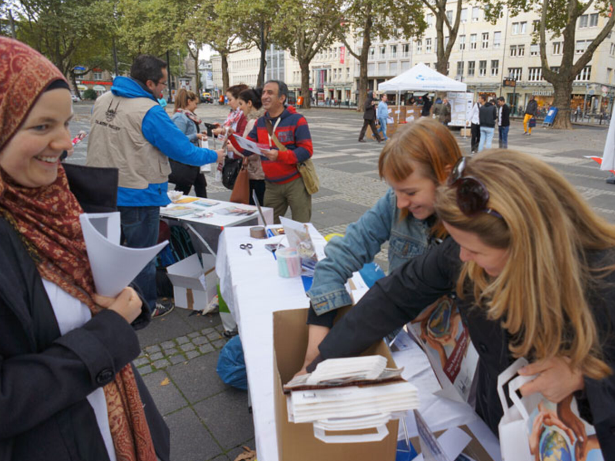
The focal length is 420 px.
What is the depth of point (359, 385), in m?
0.87
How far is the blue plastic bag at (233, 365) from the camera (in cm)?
260.9
